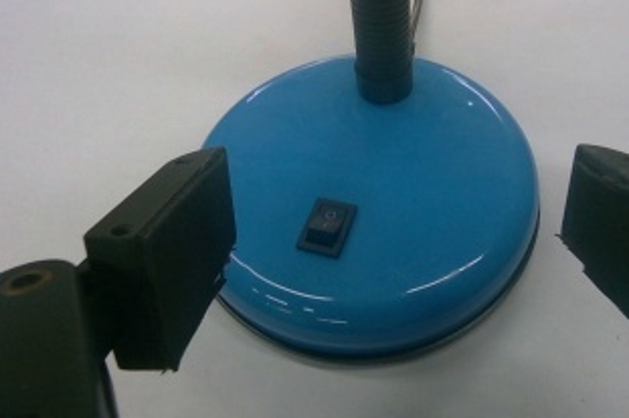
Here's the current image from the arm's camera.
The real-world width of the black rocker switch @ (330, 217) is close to 1.4 cm.
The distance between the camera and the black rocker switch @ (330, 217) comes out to 15.0 cm.
